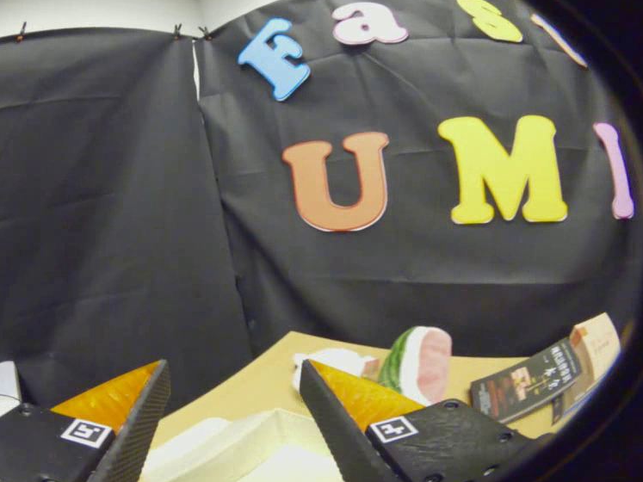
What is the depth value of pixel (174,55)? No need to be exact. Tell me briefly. The photo places pixel (174,55) at a depth of 78 cm.
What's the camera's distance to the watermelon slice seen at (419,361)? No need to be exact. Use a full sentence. The estimated depth of the watermelon slice seen at (419,361) from the camera is 46 cm.
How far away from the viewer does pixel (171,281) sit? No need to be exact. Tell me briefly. The range from the camera to pixel (171,281) is 82 cm.
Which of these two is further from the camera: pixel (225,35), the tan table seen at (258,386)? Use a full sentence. Between pixel (225,35) and the tan table seen at (258,386), the more distant from the lens is pixel (225,35).
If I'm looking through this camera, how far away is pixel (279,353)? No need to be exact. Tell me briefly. Pixel (279,353) sits 76 cm from the camera.
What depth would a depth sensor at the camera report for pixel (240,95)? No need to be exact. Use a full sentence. From the look of it, pixel (240,95) is 88 cm from the camera.
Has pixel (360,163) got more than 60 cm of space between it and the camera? Yes.
